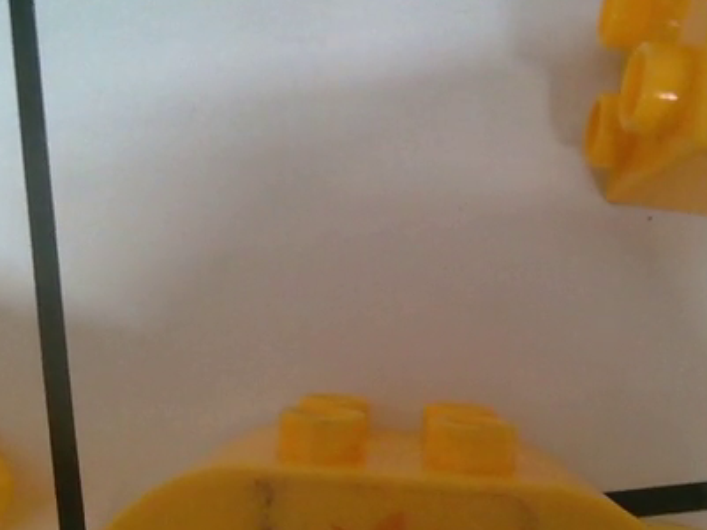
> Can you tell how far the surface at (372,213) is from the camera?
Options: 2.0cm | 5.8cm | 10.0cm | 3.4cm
10.0cm
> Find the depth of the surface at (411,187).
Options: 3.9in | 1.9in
3.9in
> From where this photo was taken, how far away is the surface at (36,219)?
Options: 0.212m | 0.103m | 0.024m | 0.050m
0.103m
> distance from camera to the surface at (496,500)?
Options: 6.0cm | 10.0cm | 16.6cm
6.0cm
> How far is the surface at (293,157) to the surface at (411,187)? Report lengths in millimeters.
17mm
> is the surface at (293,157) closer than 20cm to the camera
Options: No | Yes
Yes
